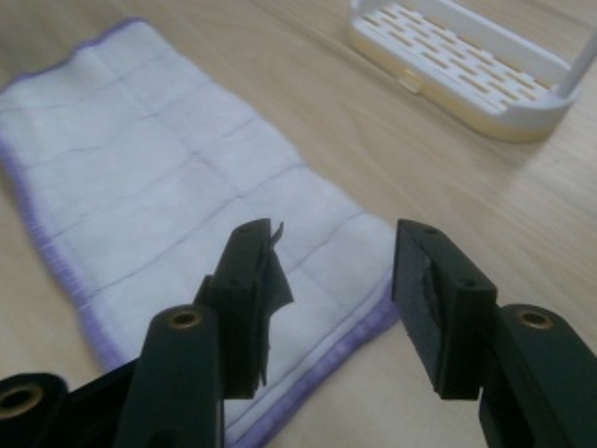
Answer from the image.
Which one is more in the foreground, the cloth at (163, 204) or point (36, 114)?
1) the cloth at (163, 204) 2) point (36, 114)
1
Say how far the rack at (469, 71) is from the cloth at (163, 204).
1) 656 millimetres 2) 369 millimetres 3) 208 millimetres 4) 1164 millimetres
3
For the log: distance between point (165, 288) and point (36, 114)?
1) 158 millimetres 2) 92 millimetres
1
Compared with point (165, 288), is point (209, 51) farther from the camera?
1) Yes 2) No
1
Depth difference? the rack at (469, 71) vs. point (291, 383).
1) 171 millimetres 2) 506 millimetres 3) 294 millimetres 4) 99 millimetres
4
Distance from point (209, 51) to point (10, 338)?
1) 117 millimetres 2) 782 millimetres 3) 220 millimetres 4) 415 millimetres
3
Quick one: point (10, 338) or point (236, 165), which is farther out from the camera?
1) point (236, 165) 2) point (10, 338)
1
